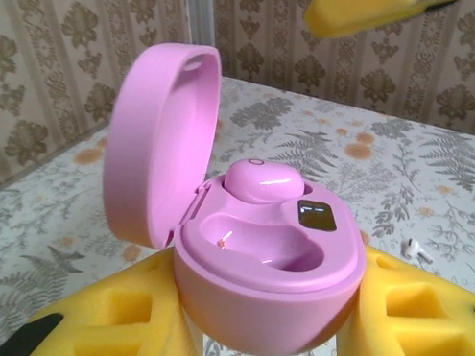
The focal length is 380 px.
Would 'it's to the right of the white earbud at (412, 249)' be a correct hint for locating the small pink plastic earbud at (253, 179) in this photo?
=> no
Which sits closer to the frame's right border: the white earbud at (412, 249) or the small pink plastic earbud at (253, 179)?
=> the white earbud
